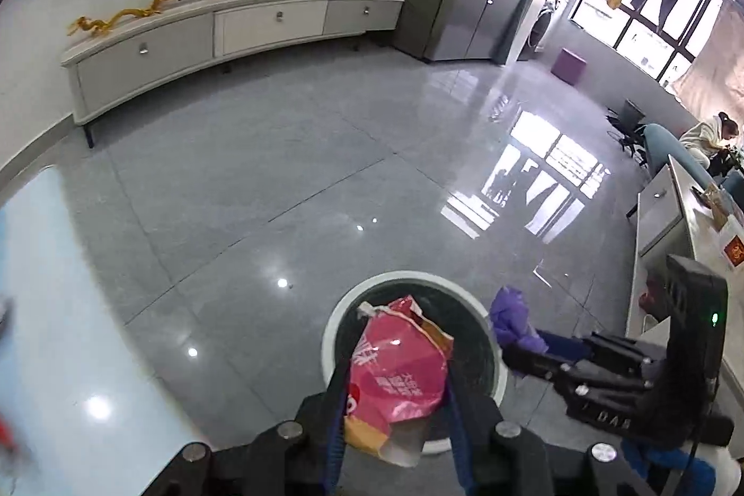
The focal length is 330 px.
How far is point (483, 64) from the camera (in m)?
2.067
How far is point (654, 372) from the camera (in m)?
0.170
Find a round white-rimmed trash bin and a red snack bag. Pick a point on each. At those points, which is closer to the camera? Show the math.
Round white-rimmed trash bin: at (445, 302), depth: about 49.3 cm
Red snack bag: at (398, 362), depth: about 10.7 cm
Comparison: 10.7 < 49.3
Closer: red snack bag
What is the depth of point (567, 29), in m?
2.475
